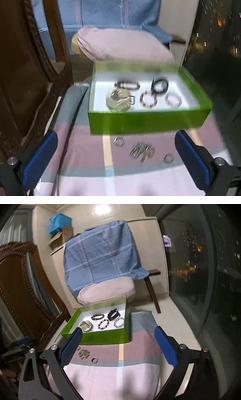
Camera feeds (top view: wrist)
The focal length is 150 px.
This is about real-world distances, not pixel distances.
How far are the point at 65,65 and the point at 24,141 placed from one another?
22.5 centimetres

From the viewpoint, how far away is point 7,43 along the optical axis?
5.32 inches

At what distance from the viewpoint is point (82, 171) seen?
0.235m

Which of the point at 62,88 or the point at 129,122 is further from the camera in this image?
the point at 62,88

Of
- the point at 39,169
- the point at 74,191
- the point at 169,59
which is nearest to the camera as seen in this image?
the point at 39,169

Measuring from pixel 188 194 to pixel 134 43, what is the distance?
0.523 m

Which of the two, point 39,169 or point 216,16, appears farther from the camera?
point 216,16

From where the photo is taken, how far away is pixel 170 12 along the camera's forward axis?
3.207 ft

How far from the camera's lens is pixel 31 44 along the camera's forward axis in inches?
7.62

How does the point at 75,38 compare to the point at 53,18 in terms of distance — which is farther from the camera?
the point at 75,38

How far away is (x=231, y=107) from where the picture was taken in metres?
0.746

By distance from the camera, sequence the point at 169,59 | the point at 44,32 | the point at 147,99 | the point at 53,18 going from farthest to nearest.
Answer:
the point at 44,32 → the point at 169,59 → the point at 147,99 → the point at 53,18

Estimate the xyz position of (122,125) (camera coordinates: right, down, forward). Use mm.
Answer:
(3, 55, 289)

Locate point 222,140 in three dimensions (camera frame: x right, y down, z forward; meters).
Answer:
(0.264, 0.112, 0.301)

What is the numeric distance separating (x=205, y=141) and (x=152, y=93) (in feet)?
0.680

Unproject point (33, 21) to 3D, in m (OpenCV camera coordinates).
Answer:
(-0.143, -0.124, 0.185)

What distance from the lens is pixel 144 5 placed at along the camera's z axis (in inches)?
34.98

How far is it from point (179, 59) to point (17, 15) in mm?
1351

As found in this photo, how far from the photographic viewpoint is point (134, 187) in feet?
0.725

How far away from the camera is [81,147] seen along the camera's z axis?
10.80 inches

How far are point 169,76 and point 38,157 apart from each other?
452mm

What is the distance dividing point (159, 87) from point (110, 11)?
75.1 centimetres

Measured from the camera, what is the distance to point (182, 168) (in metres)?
0.252
